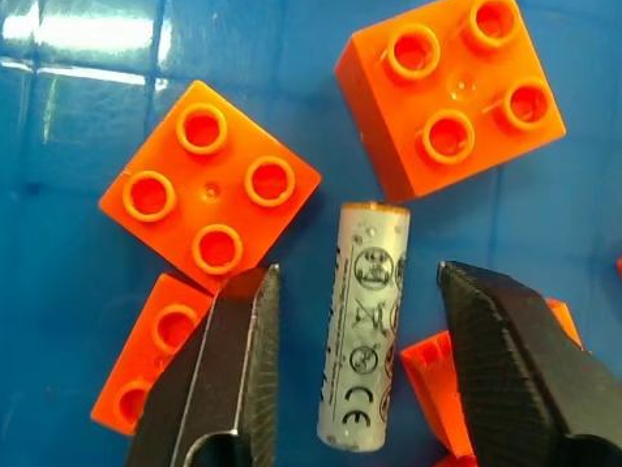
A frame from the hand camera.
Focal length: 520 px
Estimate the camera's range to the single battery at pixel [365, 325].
Roughly 0.102 m.
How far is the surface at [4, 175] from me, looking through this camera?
Roughly 0.106 m.
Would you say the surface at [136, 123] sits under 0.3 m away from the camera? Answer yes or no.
Yes.
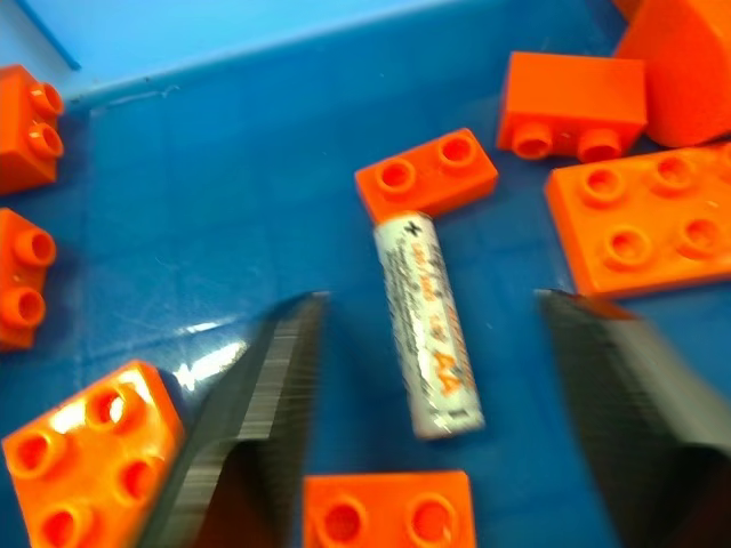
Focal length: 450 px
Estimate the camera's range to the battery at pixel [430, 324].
Roughly 0.102 m.
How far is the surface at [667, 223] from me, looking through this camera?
Roughly 0.104 m.
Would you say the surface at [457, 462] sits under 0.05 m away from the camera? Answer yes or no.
No.
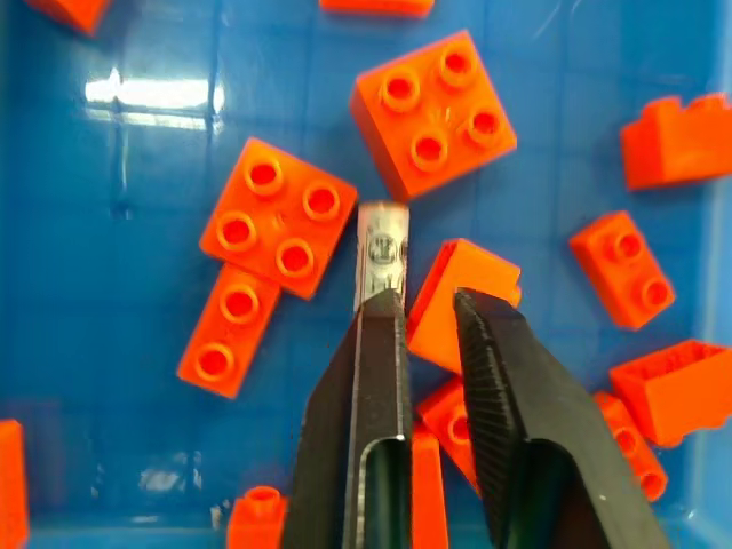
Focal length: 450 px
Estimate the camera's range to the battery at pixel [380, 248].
Roughly 0.125 m.
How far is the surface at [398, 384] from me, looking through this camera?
Roughly 0.067 m.
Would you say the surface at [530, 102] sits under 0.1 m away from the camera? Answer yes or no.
No.
